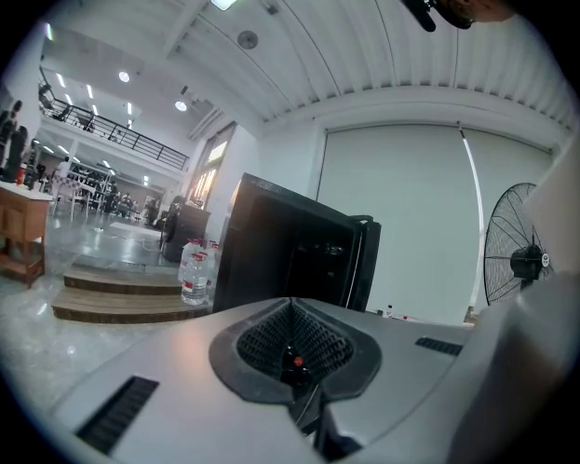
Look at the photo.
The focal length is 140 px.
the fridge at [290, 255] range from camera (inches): 26.3
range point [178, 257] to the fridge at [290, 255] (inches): 79.8
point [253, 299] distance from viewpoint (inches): 22.8
